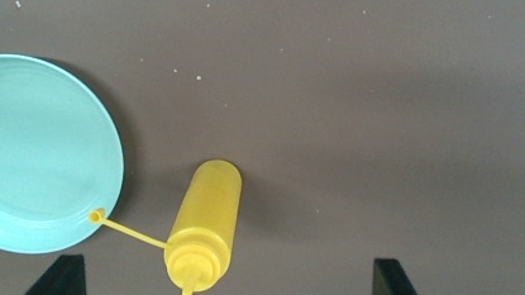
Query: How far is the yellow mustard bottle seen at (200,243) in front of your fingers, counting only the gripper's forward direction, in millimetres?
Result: 172
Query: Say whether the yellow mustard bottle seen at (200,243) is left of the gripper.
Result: Yes.
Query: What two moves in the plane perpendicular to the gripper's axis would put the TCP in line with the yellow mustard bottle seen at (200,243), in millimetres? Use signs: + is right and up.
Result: -34, -67
